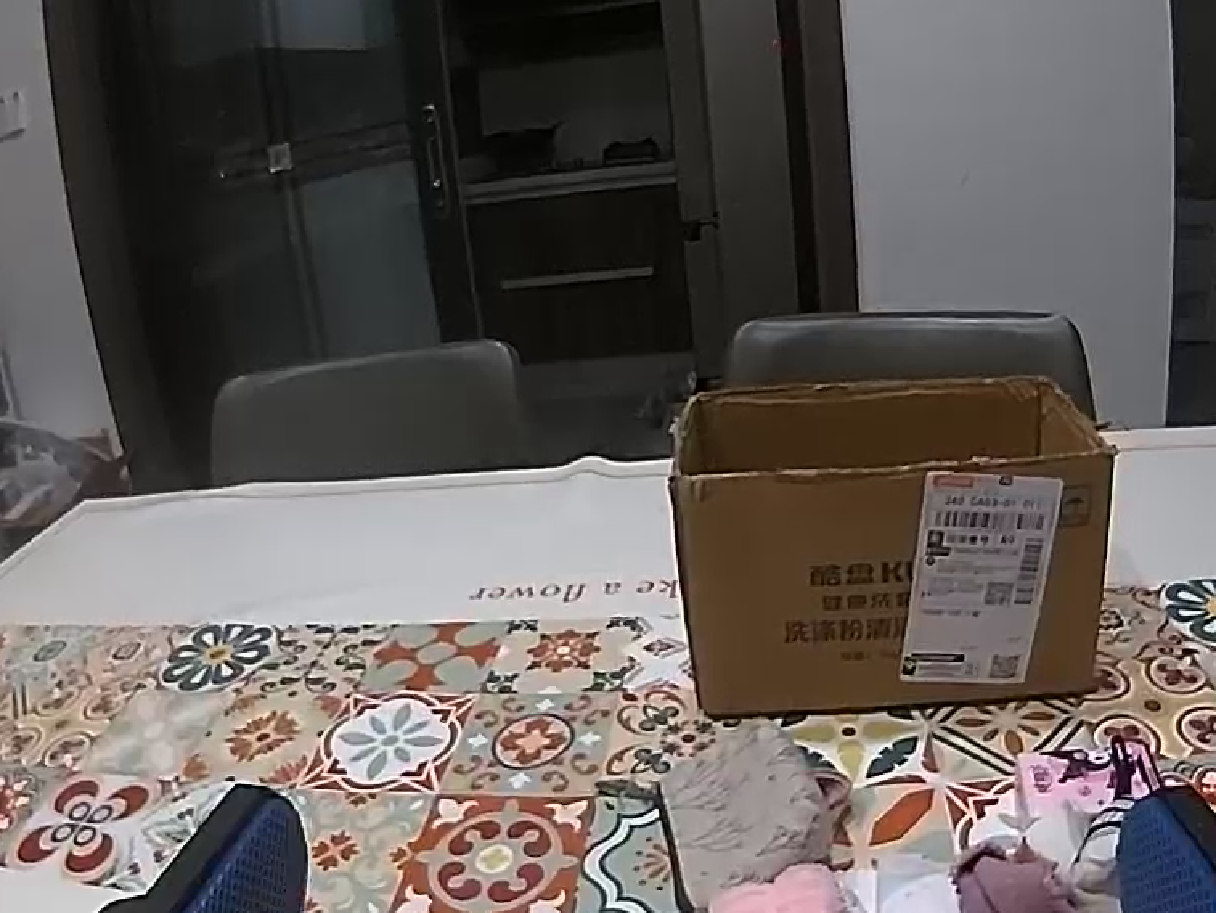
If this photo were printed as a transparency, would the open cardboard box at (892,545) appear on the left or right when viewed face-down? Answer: Left
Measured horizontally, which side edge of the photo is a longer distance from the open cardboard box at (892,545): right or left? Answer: Left
